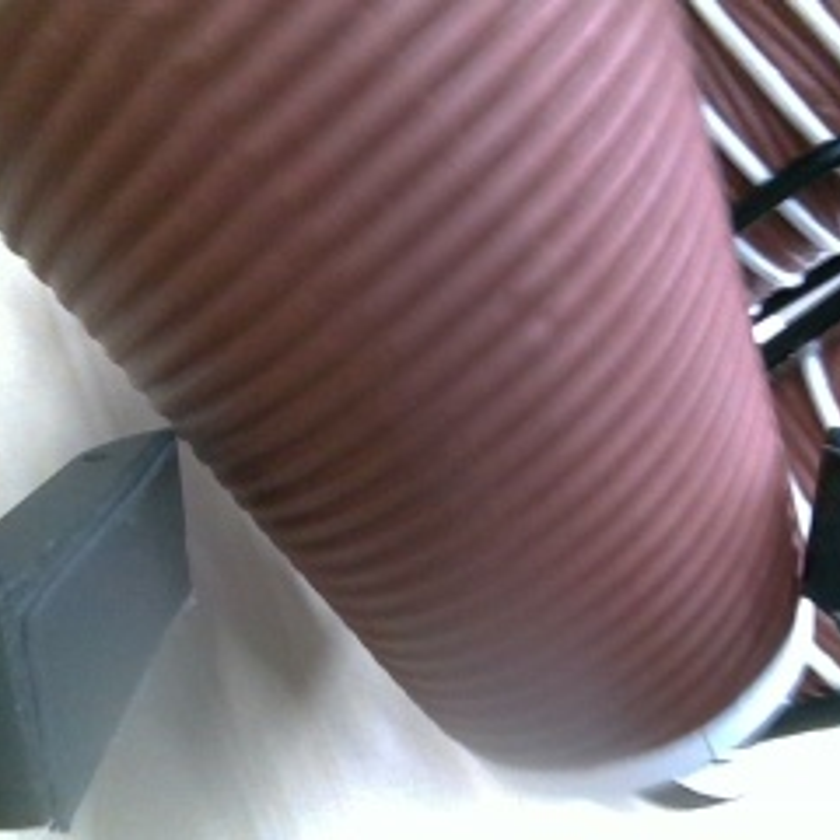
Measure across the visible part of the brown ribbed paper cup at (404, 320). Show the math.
True size ≈ 6.8 cm
Endpoints: (224, 485), (685, 66)
Apparent size = √((685 - 224)² + (485 - 66)²) = 623 px
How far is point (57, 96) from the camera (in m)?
0.068
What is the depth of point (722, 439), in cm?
8.8
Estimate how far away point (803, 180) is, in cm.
16.3
